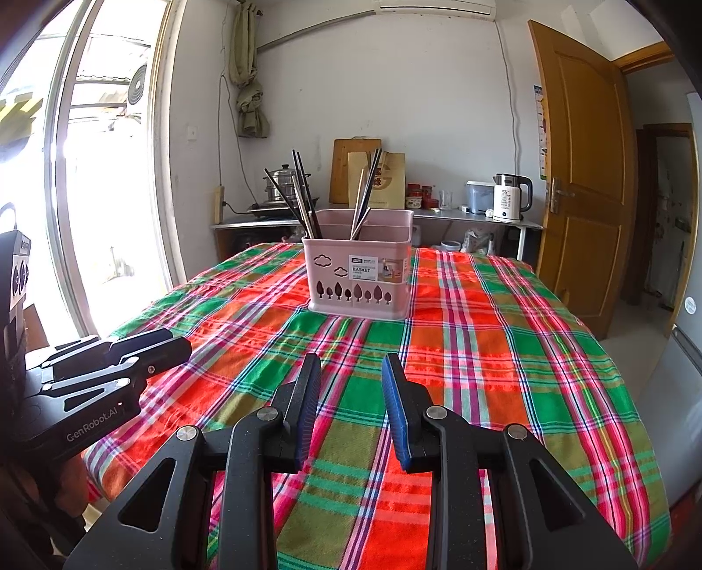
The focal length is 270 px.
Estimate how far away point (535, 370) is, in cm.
24.2
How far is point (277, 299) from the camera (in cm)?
42.5
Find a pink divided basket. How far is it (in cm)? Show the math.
Position in the image: (359, 278)
Opposite edges: (305, 261), (409, 265)
Apparent size = √((409 - 305)² + (265 - 261)²) = 104 px
Real size ≈ 14.2 cm
Distance from the camera = focal length × real size / apparent size = 270 × 14.2 / 104 = 36.9 cm
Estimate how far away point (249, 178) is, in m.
1.73
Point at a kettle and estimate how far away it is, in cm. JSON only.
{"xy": [508, 208], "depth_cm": 108.6}
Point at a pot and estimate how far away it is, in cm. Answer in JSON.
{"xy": [284, 176], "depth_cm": 142.8}
